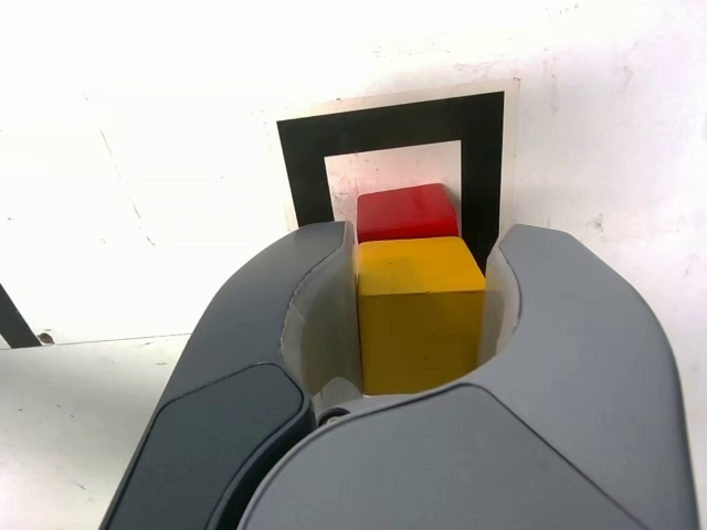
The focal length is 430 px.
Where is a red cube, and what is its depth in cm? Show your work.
Pixel: (407, 211)
Endpoints: (357, 215), (455, 209)
Span in pixels = √((455 - 357)² + (215 - 209)²) = 98 px
Actual span ≈ 4.0 cm
Distance from the camera = focal length · actual span / span in pixels = 430 · 4.0 / 98 = 17.6 cm
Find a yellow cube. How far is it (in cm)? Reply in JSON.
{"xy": [420, 316], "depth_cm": 12.0}
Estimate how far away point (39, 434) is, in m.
0.297
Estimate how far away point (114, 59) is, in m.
0.176
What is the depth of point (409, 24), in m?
0.168
